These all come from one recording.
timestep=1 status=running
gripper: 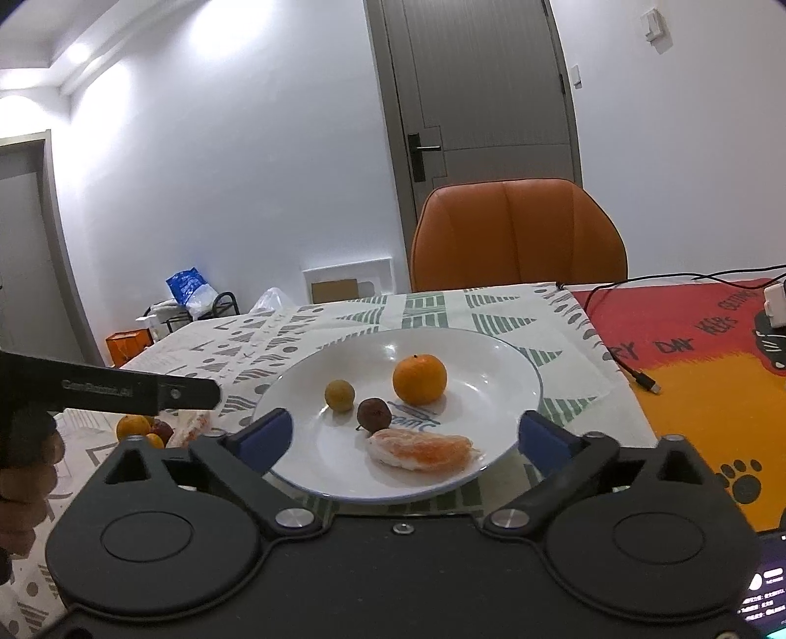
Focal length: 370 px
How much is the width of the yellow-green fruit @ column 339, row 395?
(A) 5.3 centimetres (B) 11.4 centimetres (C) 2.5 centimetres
C
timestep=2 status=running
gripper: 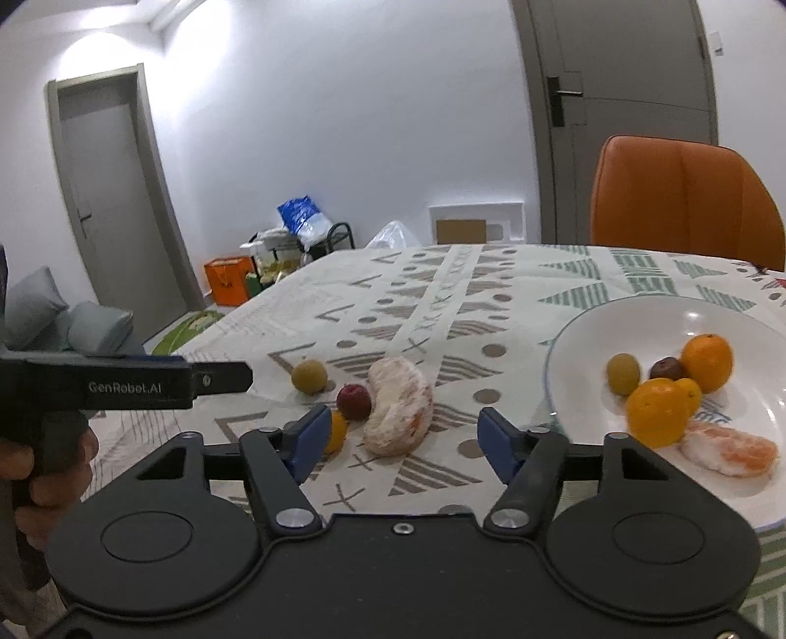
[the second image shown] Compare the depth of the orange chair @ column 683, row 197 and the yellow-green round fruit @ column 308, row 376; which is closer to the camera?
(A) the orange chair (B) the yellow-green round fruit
B
